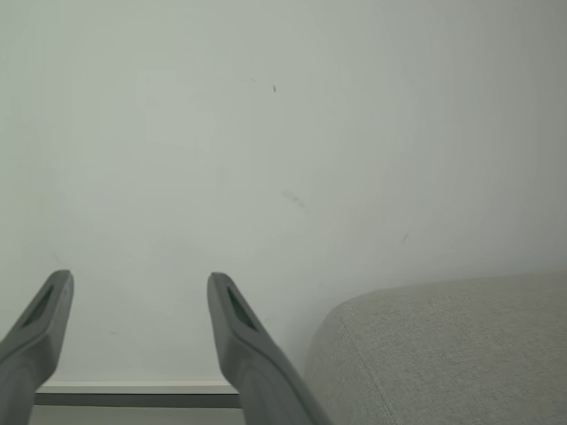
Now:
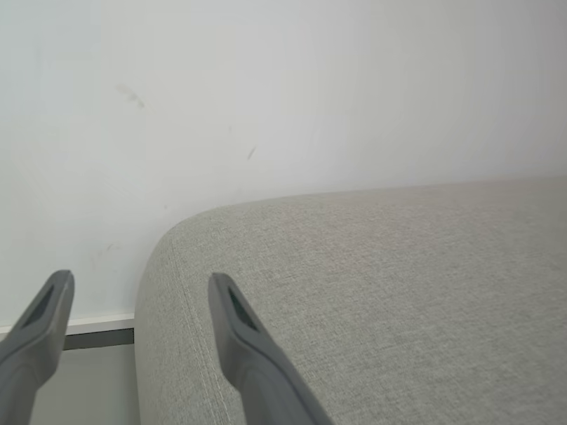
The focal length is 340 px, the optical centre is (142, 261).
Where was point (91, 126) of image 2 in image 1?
[260, 224]
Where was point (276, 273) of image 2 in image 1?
[449, 353]
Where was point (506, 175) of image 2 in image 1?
out of view
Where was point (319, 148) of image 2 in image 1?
[477, 229]
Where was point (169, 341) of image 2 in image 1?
[355, 403]
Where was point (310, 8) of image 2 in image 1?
[455, 118]
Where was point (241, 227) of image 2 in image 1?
[408, 311]
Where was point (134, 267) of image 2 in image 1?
[291, 336]
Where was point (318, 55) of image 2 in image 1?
[467, 153]
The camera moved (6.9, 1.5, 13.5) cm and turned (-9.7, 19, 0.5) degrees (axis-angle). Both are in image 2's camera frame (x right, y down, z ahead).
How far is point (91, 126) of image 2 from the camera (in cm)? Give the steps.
In image 1: (260, 224)
Lens distortion: small
With the camera's turn undone = (260, 224) rotated by (9.7, -19, -0.5) degrees = (144, 167)
Shift in x = 144 - 91 = 53 px
Pixels from centre = 144 - 142 = 2 px
Depth = (focal length * move right - pixels from centre * move ahead) / shift = (340 * 6.9 - 2 * 13.5) / 53 = (2346 - 27) / 53 = 2319 / 53 = 43.8 cm
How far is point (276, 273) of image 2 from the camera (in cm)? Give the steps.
In image 1: (449, 353)
Lens distortion: too large to triangulate
Estimated depth ~ 24.9 cm
